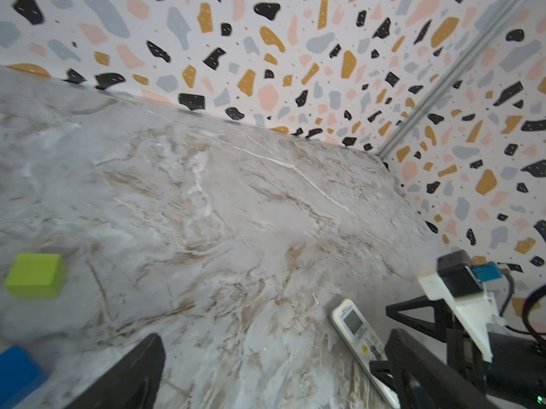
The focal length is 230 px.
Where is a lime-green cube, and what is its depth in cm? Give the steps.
Position in the image: (35, 274)
Endpoints: (35, 298), (36, 253)
Apparent size = √((36 − 35)² + (298 − 253)²) = 45 px
Real size ≈ 4.0 cm
Depth = focal length × real size / apparent size = 230 × 4.0 / 45 = 20.4 cm
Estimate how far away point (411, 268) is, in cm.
51.2
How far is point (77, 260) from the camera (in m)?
0.25
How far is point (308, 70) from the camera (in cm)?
53.9
